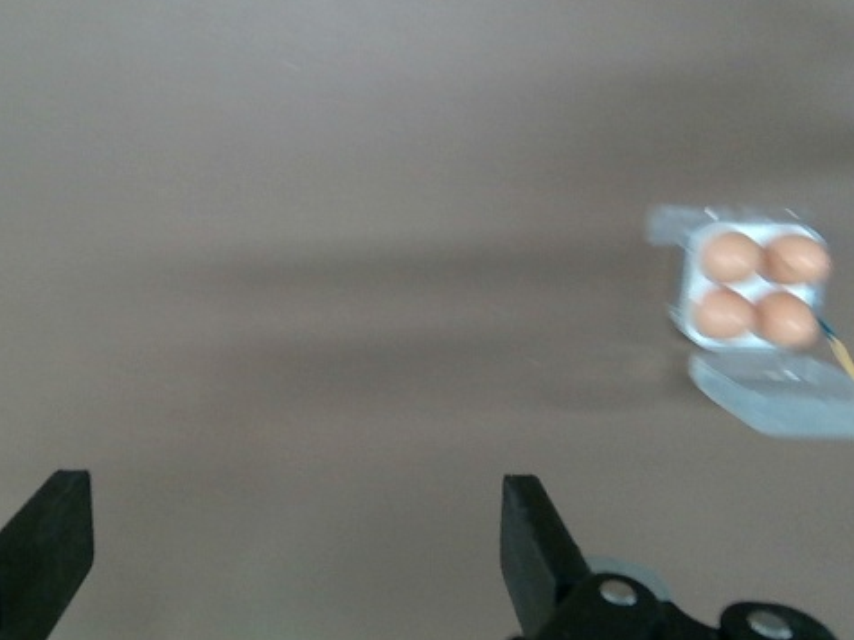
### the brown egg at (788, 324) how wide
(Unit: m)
Somewhere near 0.04 m.

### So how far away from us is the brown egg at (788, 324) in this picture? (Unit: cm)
53 cm, roughly.

